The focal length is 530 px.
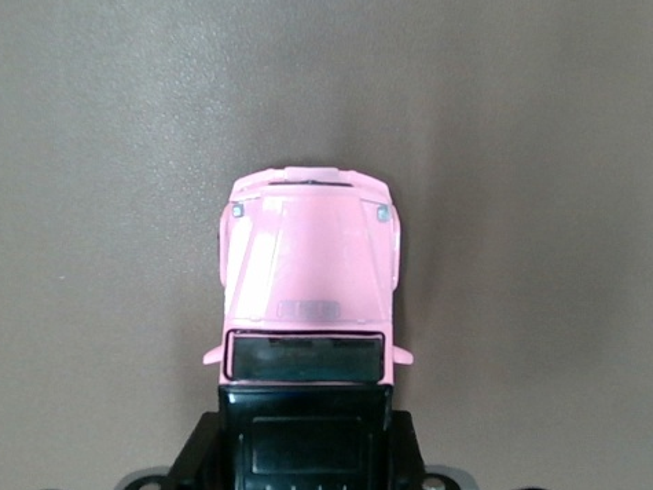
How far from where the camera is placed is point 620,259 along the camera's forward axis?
17.4 centimetres

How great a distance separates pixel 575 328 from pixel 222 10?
153mm

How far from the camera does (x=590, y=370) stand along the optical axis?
0.18 m

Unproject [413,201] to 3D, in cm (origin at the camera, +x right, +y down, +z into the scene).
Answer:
(2.8, -1.4, 16.9)

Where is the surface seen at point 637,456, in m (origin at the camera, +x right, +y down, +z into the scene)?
(0.111, 0.075, 0.187)

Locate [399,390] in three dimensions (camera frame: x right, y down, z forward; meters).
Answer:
(0.025, 0.049, 0.182)

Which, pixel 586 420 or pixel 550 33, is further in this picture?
pixel 586 420

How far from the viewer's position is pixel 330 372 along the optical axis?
139 mm

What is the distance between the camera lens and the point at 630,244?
0.567ft

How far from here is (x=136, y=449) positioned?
18.4 centimetres

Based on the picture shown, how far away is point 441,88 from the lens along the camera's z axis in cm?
16.3

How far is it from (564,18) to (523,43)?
0.047ft

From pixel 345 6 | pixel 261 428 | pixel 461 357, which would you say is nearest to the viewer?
pixel 261 428

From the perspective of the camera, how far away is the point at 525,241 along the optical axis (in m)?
0.17

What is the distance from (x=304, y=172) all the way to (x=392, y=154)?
1.21 inches

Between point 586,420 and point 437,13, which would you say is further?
point 586,420

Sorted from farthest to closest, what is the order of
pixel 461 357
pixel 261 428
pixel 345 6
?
pixel 461 357 → pixel 345 6 → pixel 261 428

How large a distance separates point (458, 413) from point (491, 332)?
0.101ft

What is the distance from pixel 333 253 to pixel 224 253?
3.5 cm

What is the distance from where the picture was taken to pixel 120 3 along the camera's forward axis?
15.7 centimetres

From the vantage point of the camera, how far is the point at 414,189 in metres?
0.17

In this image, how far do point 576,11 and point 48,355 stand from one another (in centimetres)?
20.1

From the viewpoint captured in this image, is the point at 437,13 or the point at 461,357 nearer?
the point at 437,13
